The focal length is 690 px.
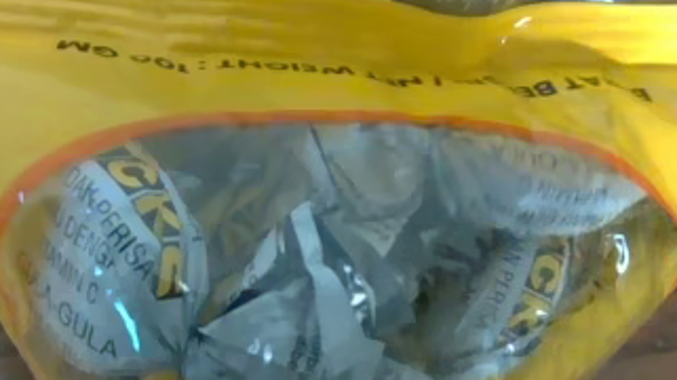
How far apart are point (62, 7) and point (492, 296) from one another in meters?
0.071

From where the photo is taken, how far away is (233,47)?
3.93 inches

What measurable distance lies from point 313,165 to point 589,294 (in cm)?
4.2

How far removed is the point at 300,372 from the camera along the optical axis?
7.7 cm

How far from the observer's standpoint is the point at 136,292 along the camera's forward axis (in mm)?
81

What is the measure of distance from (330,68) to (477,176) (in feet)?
0.086

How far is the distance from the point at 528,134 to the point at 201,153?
4.2 cm

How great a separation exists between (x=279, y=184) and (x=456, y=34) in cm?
3.8

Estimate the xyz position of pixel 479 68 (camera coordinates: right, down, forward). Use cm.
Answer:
(2.1, -1.8, 10.6)

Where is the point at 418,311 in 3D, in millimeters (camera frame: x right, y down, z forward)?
(10, 16, 87)

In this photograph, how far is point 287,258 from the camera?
0.082m

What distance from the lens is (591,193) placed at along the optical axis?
0.093m

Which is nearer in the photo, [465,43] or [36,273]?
[36,273]

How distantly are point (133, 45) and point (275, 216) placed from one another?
3.3 cm

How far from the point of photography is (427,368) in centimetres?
8.5

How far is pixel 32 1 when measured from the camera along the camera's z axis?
0.095 meters

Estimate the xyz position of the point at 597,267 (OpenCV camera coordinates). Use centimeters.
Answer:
(3.5, 1.1, 9.6)

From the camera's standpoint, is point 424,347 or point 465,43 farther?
point 465,43

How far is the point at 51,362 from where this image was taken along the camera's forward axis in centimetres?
8.1

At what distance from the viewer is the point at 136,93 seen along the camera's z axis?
8.9 centimetres

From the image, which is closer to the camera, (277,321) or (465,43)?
(277,321)
